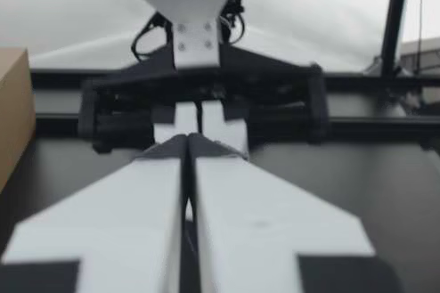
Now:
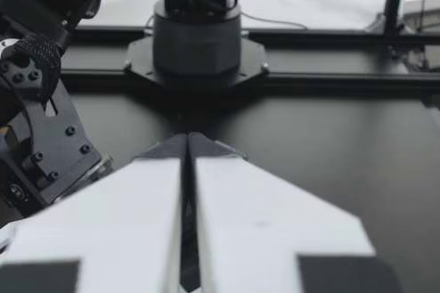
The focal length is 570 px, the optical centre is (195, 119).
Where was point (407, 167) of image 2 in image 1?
[406, 212]
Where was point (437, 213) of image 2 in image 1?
[437, 259]
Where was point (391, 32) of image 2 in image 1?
[388, 75]
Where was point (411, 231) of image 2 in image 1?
[412, 279]
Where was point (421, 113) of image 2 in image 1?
[419, 156]
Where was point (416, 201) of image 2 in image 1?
[416, 247]
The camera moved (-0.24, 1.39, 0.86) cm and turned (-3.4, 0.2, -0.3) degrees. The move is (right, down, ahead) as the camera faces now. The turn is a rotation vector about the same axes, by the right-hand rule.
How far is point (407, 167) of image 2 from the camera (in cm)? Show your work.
Same point in image 1: (406, 212)
Lens distortion: small
Corrected for the turn = (406, 212) rotated by (3.4, -0.2, 0.3) degrees = (402, 179)
Disparity in y = 179 - 167 = 12 px
Pixels from centre = 179 - 119 = 60 px
Depth = (focal length * move down - pixels from centre * move ahead) / disparity = (570 * 1.39 - 60 * 0.86) / 12 = (792.3 - 51.6) / 12 = 740.7 / 12 = 61.7 cm
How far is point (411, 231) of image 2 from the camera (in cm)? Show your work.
Same point in image 1: (412, 279)
Lens distortion: small
Corrected for the turn = (412, 279) rotated by (3.4, -0.2, 0.3) degrees = (406, 244)
Disparity in y = 244 - 231 = 13 px
Pixels from centre = 244 - 119 = 125 px
Depth = (focal length * move down - pixels from centre * move ahead) / disparity = (570 * 1.39 - 125 * 0.86) / 13 = (792.3 - 107.5) / 13 = 684.8 / 13 = 52.7 cm
